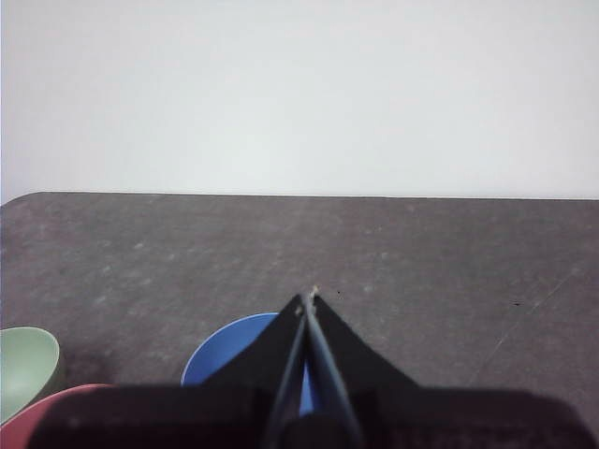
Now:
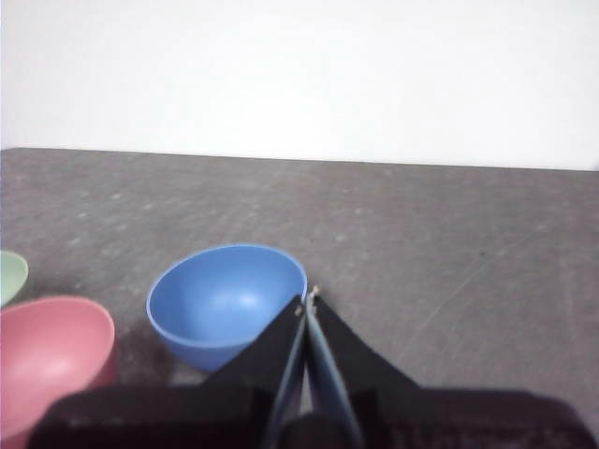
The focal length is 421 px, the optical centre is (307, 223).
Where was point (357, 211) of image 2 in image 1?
[382, 256]
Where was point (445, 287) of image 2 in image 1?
[481, 347]
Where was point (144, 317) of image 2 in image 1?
hidden
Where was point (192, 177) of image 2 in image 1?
[213, 220]
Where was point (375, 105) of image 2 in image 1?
[395, 140]
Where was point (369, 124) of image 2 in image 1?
[389, 160]
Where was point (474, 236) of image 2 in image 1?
[506, 283]
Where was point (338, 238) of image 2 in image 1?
[365, 289]
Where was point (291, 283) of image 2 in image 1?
hidden
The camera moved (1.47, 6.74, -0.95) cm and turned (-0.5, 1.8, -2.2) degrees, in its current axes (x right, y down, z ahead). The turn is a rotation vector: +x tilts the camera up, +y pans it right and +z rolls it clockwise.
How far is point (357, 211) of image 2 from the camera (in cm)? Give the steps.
Same point in image 1: (382, 256)
Lens distortion: small
Corrected for the turn = (382, 256) rotated by (0.5, -1.8, 2.2) degrees = (367, 255)
Parallax in y = 255 - 211 = 44 px
Pixels from centre = 255 - 223 = 32 px
Depth = (focal length * move down - pixels from centre * move ahead) / parallax = (421 * 6.74 - 32 * (-0.95)) / 44 = (2837.54 - (-30.4)) / 44 = 2867.94 / 44 = 65.2 cm
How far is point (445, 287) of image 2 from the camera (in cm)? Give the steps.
Same point in image 1: (481, 347)
Lens distortion: small
Corrected for the turn = (481, 347) rotated by (0.5, -1.8, 2.2) degrees = (461, 348)
Parallax in y = 348 - 287 = 61 px
Pixels from centre = 348 - 223 = 125 px
Depth = (focal length * move down - pixels from centre * move ahead) / parallax = (421 * 6.74 - 125 * (-0.95)) / 61 = (2837.54 - (-118.75)) / 61 = 2956.29 / 61 = 48.5 cm
